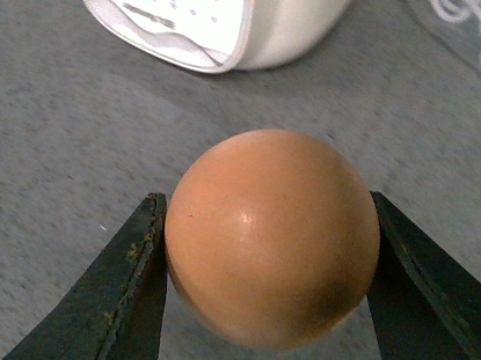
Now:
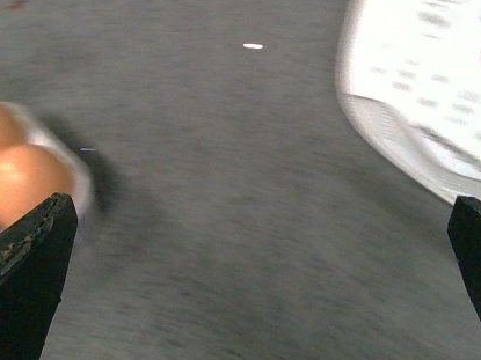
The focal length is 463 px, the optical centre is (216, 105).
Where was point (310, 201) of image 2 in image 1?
[69, 82]
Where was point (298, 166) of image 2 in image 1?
[63, 61]
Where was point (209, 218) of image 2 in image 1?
out of view
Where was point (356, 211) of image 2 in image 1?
[104, 81]
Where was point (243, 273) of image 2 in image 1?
[13, 134]
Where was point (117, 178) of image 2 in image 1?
out of view
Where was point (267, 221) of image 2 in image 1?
[34, 100]
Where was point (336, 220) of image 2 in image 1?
[88, 89]
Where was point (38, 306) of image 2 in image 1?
on the gripper
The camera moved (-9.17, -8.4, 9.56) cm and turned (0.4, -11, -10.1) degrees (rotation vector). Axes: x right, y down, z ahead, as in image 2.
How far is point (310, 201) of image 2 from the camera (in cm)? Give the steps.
Match in image 1: (69, 82)
Lens distortion: small
Without the rotation = (69, 82) rotated by (-0.4, 11, 10.1) degrees = (168, 69)
Disparity in x = 168 - 310 = -142 px
Pixels from centre = 168 - 216 = -48 px
Depth = (focal length × move right - pixels from centre × move ahead) / disparity = (463 × (-9.17) - (-48) × 9.56) / (-142) = (-4245.71 - (-458.88)) / (-142) = -3786.83 / (-142) = 26.7 cm
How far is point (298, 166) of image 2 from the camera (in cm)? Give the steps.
Match in image 1: (63, 61)
Lens distortion: small
Without the rotation = (63, 61) rotated by (-0.4, 11, 10.1) degrees = (166, 49)
Disparity in x = 166 - 298 = -132 px
Pixels from centre = 166 - 216 = -50 px
Depth = (focal length × move right - pixels from centre × move ahead) / disparity = (463 × (-9.17) - (-50) × 9.56) / (-132) = (-4245.71 - (-478)) / (-132) = -3767.71 / (-132) = 28.5 cm
